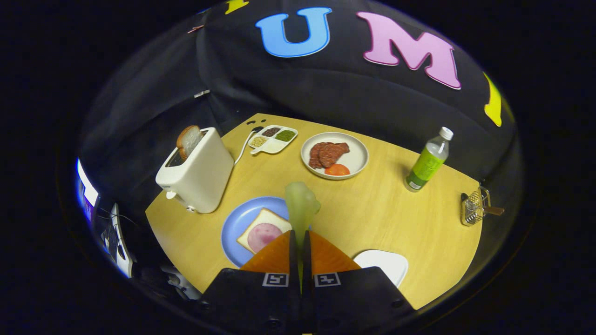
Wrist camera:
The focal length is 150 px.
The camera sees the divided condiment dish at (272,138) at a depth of 21.5 in.
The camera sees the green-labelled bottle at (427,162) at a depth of 10.4 in.
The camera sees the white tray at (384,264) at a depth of 8.9 in.
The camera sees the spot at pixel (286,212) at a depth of 13.2 in.
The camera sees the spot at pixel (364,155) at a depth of 17.4 in.
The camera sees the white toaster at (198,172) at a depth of 11.9 in.
